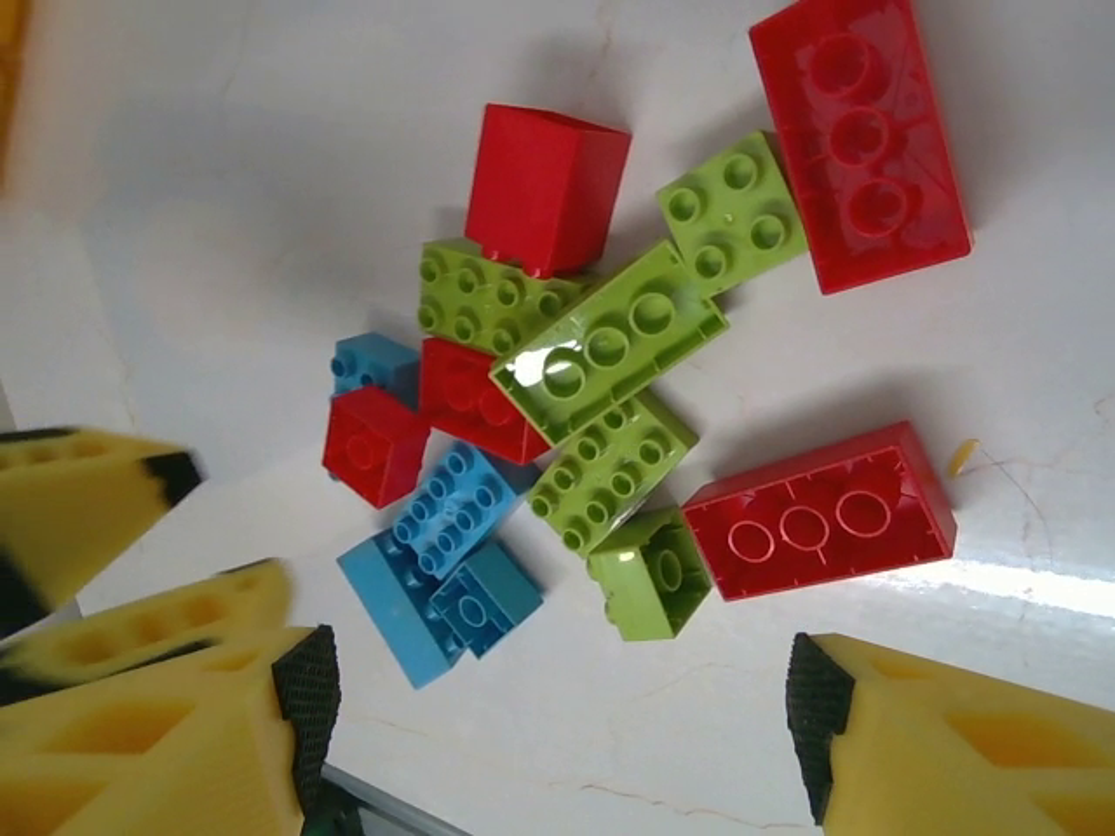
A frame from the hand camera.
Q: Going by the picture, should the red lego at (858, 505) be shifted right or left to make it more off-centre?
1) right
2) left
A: 1
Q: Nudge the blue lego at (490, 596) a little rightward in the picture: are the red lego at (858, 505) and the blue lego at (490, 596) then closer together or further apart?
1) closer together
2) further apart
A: 1
